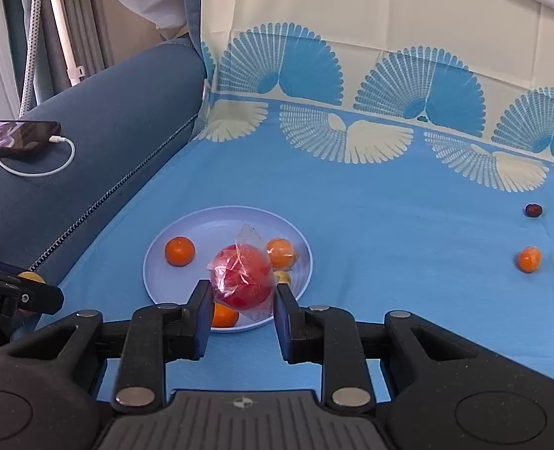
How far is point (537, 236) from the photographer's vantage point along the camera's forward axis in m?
0.467

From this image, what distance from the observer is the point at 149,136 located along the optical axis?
58.2cm

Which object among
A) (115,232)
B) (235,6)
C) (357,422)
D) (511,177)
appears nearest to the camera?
(357,422)

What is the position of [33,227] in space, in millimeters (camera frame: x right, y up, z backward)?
(-290, -7, -369)

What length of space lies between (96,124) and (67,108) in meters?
0.059

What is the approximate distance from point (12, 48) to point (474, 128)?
1204 millimetres

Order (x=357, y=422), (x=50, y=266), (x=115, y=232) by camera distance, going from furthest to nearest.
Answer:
(x=115, y=232)
(x=50, y=266)
(x=357, y=422)

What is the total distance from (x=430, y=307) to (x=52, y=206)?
47.5 cm

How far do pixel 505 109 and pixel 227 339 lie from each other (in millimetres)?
674

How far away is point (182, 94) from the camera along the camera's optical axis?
66.5cm

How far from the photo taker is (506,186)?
0.565 meters

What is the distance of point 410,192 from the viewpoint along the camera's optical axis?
1.851 feet

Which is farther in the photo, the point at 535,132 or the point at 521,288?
the point at 535,132

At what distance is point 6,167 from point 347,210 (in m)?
0.471

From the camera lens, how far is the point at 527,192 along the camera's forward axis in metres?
0.548

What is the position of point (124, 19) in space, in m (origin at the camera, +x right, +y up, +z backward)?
(-0.473, 0.651, -0.954)

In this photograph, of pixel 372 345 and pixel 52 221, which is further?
pixel 52 221

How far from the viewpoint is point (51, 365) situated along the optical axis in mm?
61

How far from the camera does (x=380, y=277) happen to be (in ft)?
1.432

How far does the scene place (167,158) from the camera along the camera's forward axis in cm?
64.7

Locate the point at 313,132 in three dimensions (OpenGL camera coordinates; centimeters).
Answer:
(7.4, 18.1, -70.2)

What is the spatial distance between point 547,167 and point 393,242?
1.462 ft

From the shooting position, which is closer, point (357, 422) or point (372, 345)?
point (357, 422)
